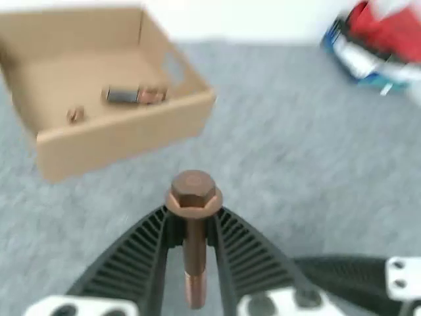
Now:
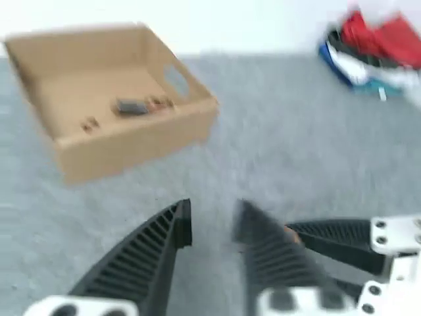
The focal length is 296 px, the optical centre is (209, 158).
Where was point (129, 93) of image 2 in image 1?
[119, 80]
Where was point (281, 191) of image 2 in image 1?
[276, 191]
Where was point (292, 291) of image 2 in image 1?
on the gripper
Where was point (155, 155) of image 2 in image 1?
[144, 149]
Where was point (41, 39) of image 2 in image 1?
[24, 17]
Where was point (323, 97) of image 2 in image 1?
[324, 91]
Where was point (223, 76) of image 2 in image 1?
[221, 64]
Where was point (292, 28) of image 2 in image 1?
[297, 15]
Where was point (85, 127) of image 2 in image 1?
[71, 117]
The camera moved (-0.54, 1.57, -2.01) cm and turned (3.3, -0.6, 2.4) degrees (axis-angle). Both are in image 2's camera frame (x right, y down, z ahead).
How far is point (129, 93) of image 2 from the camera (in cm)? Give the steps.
In image 1: (119, 80)
Lens distortion: small
Corrected for the turn = (119, 80) rotated by (-3.3, 0.6, -2.4) degrees = (121, 102)
Disparity in y = 102 - 93 = 9 px, too small to triangulate
Depth ~ 43.8 cm
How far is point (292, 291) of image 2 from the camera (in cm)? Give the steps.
In image 1: it moves with the camera, so can't triangulate
Depth ~ 7.8 cm
